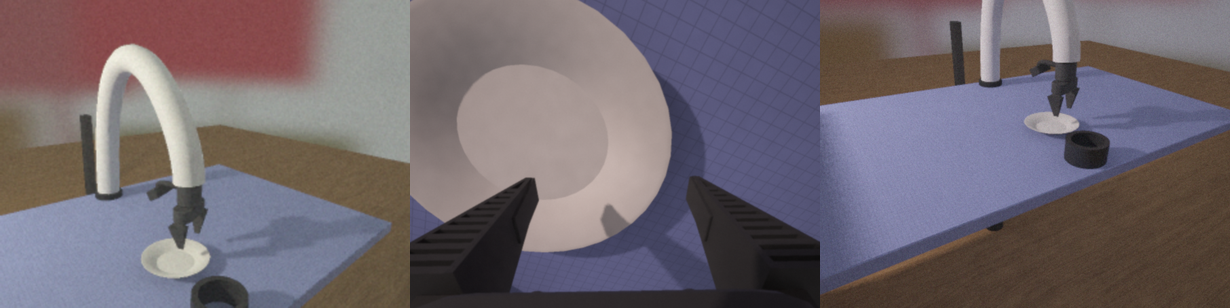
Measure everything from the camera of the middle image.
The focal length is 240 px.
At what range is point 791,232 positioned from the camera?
7.2cm

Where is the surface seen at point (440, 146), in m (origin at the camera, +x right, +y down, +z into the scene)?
(-0.097, -0.005, 0.137)

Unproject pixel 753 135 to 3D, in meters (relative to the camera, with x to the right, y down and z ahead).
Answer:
(0.083, -0.011, 0.147)

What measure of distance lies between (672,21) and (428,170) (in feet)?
0.503

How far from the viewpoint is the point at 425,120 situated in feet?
0.420

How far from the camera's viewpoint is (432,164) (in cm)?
13.9

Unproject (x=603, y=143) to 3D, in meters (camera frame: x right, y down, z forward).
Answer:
(-0.007, -0.006, 0.143)

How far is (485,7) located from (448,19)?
1.7 cm

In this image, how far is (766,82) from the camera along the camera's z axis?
13.2 centimetres

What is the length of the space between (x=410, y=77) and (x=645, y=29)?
113mm

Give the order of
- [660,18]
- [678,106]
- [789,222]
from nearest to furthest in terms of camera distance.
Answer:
[660,18] < [678,106] < [789,222]

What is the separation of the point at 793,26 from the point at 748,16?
23mm

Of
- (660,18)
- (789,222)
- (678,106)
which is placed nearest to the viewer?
(660,18)

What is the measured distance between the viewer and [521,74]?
124 mm

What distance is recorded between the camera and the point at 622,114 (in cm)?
12.9

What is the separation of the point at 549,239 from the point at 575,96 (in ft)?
0.318

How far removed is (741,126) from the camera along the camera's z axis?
0.144m

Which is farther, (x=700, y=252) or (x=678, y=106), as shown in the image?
(x=700, y=252)

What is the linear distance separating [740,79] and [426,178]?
0.183m

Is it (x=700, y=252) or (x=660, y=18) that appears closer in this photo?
(x=660, y=18)

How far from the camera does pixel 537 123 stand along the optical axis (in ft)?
0.449

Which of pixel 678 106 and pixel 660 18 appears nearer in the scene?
pixel 660 18

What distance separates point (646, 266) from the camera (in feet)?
0.671
